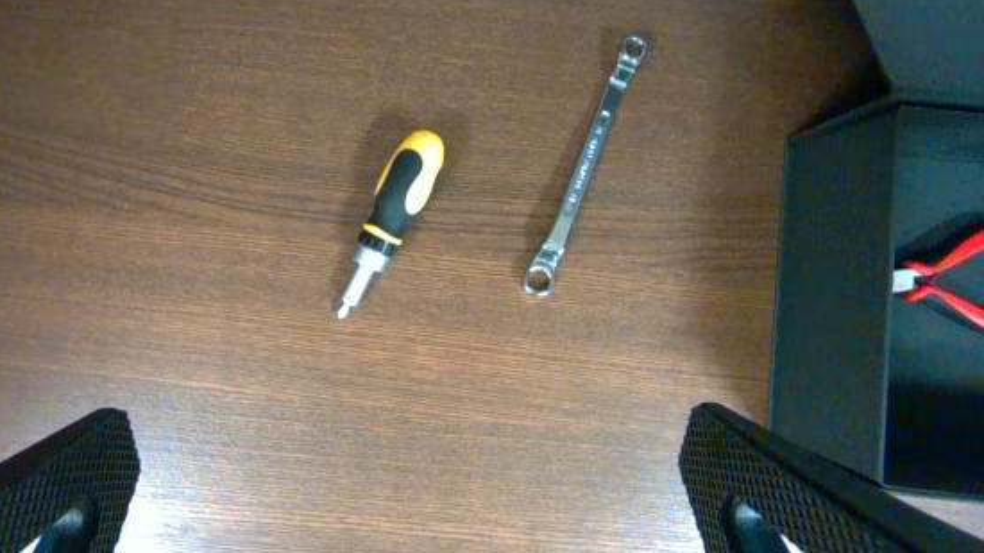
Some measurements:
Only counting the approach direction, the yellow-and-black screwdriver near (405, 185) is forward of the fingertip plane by 0.234 meters.
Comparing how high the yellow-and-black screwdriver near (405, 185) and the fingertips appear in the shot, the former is higher.
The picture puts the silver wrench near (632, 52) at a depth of 0.354 meters.
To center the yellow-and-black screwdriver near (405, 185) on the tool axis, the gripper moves 0.004 meters to the left and 0.048 meters down.
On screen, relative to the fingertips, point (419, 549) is lower.
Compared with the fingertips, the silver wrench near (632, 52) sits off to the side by 0.134 meters to the right.
